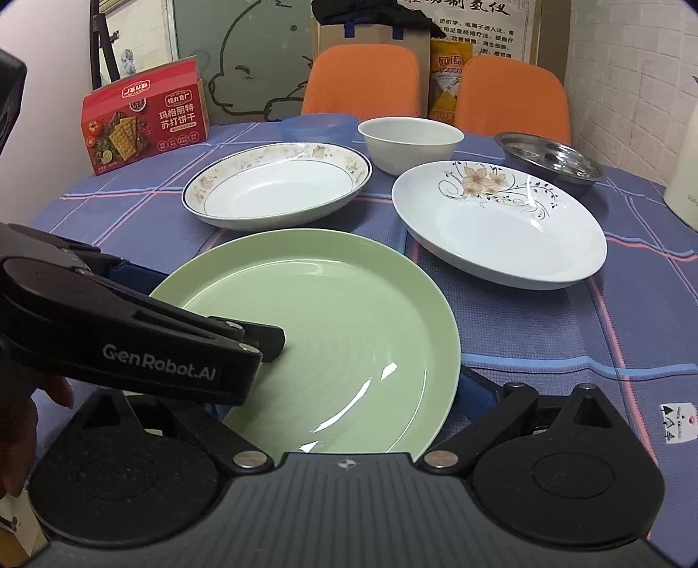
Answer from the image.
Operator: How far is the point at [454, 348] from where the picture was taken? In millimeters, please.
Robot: Close to 128mm.
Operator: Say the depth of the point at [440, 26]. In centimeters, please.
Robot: The point at [440, 26] sits about 96.9cm away.
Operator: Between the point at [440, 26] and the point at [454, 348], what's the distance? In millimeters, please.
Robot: Estimated: 1391mm.
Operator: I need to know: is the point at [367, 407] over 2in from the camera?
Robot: Yes.
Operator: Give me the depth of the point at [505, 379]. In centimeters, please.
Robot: It's roughly 15.0cm from the lens.
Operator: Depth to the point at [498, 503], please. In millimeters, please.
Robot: Its depth is about 41mm.
